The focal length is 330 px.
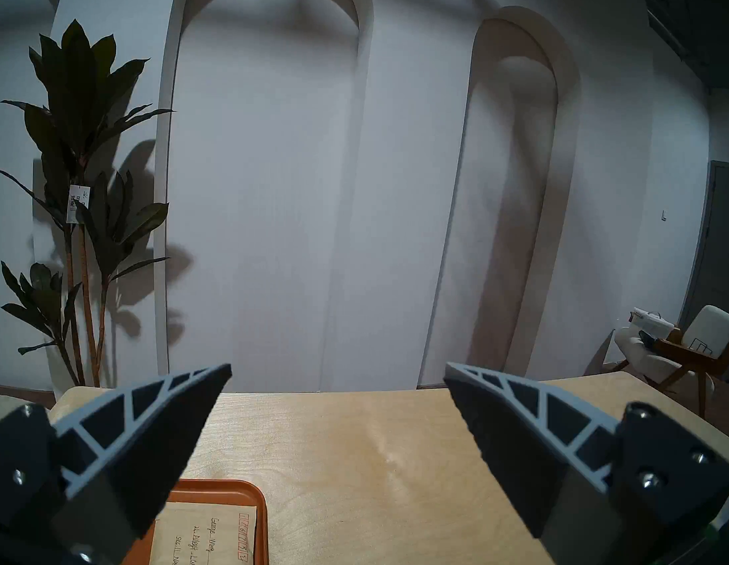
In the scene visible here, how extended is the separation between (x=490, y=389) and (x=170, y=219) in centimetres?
155.0

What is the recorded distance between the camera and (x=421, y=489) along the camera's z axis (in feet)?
1.214

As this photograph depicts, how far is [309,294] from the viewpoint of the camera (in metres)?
1.615

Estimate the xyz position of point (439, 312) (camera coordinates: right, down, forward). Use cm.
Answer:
(44.8, 18.2, 193.4)

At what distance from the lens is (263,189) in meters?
1.420

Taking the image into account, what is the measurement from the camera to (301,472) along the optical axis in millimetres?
369

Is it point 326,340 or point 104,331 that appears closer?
point 104,331

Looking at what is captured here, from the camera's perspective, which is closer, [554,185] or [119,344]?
[119,344]

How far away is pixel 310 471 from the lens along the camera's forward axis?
0.373 m

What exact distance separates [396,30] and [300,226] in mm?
961

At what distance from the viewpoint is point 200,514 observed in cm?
27.0

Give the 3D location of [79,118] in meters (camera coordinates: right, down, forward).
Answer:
(-0.840, -0.488, 0.763)

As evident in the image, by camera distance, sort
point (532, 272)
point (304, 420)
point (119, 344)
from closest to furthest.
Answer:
point (304, 420) → point (119, 344) → point (532, 272)

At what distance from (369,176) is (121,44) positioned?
1103 millimetres

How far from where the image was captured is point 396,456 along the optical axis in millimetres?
418

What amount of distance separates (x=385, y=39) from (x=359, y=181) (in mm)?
610

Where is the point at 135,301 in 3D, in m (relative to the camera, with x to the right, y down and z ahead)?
(-0.922, 0.079, 1.192)

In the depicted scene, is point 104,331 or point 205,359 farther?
point 205,359

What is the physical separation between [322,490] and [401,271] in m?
1.271

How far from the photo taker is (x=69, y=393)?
1.315 feet

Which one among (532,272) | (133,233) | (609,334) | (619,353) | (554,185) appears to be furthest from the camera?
(619,353)

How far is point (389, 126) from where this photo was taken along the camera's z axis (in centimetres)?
136.6

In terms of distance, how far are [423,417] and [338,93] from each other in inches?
56.32
